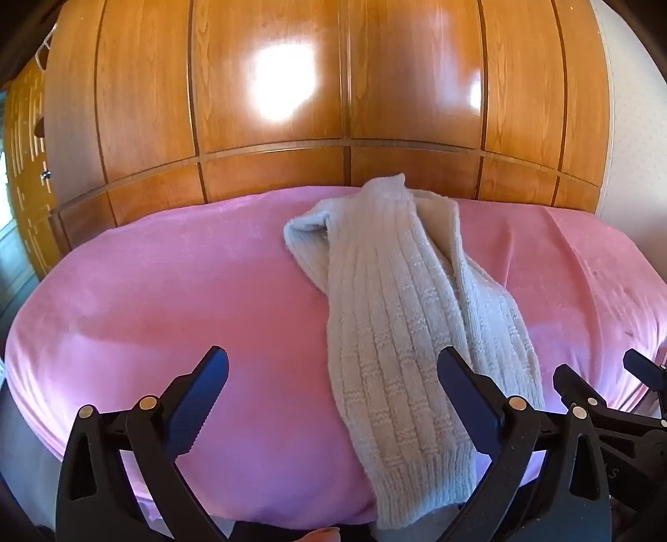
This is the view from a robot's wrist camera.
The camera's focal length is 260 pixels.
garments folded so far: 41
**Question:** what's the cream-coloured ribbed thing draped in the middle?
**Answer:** it looks like a knitted garment, maybe a sweater.

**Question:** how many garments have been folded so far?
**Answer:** 41 garments

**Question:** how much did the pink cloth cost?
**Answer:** i can't tell its price from a photo.

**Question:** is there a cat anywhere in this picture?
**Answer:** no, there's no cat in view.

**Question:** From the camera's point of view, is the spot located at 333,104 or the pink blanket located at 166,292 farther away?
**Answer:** The spot located at 333,104

